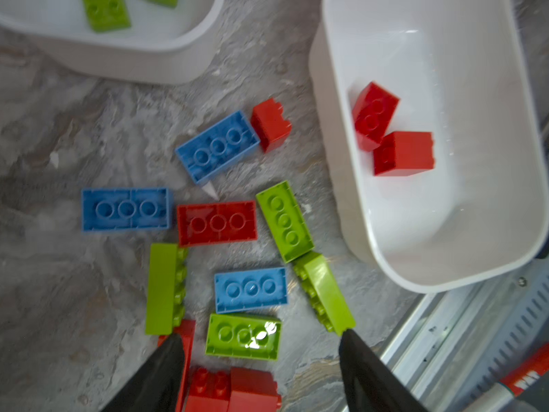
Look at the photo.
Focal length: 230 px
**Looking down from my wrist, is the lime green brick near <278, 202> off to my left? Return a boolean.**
False

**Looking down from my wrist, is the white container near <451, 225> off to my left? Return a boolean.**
False

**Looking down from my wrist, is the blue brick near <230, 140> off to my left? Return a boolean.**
True

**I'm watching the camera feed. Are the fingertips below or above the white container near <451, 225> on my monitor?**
Below

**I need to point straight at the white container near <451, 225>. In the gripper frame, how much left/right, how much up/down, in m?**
0.201 m right, then 0.030 m down

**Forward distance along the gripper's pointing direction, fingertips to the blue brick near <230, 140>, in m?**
0.139 m

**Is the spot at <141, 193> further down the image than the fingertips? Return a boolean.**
False

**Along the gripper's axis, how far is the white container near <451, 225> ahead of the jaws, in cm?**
14.4 cm

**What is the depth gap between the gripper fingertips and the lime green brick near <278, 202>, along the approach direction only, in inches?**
5.2 in

